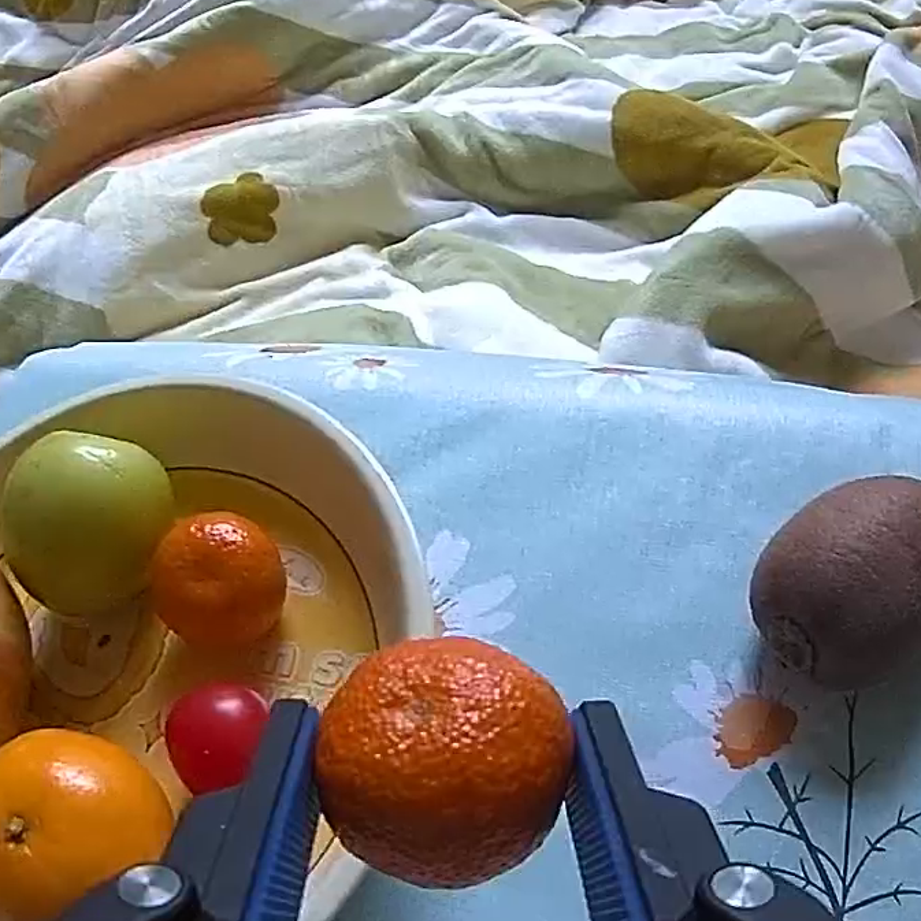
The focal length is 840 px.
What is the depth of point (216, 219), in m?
0.63
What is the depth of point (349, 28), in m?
0.73
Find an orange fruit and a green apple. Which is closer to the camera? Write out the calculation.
Orange fruit: at (445, 741), depth ≈ 10.4 cm
Green apple: at (88, 505), depth ≈ 22.1 cm
Comparison: 10.4 < 22.1
Answer: orange fruit
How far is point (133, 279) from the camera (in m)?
0.63
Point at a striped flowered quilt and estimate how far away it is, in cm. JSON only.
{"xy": [567, 122], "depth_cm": 59.0}
